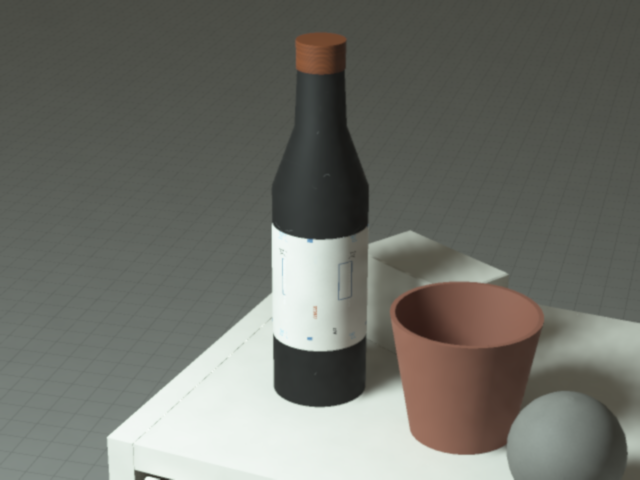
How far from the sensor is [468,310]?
37.16 inches

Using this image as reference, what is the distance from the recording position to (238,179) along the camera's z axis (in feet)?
7.12

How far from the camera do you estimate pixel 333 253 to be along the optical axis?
0.92 meters

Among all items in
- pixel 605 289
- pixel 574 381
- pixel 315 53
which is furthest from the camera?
pixel 605 289

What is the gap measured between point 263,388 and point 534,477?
22.3 cm

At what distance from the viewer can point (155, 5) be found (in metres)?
3.10

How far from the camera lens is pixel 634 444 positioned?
91.4 centimetres

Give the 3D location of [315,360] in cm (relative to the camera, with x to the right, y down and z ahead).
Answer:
(-0.3, 7.5, 94.2)

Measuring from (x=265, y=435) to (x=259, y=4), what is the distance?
7.439 ft

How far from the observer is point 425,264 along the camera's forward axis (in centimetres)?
100.3

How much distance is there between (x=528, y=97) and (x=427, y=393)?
5.582ft

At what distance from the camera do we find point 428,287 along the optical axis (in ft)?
3.07

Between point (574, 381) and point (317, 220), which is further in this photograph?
point (574, 381)

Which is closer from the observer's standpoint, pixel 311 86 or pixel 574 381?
pixel 311 86

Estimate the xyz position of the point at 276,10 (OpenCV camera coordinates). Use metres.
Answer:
(-0.088, -0.465, 3.061)

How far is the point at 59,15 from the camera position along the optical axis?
9.901 ft

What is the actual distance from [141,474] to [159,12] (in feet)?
7.24
